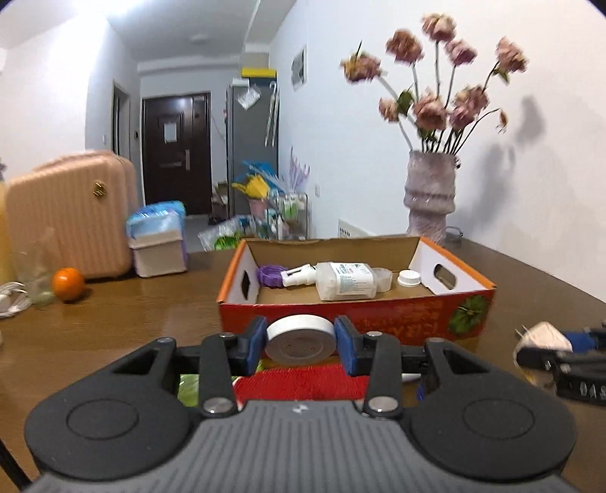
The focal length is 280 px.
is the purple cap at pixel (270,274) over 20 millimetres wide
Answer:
yes
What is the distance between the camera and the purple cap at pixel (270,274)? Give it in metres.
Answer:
The camera is 0.46 metres from the purple cap at pixel (270,274).
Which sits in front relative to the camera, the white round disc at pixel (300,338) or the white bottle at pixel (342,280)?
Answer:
The white round disc is in front.
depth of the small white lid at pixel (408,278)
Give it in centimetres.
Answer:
Its depth is about 45 centimetres.
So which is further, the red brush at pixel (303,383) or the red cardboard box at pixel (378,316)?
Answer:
The red cardboard box is farther.
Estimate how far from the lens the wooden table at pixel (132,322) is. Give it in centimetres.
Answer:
The camera is 34 centimetres from the wooden table at pixel (132,322).
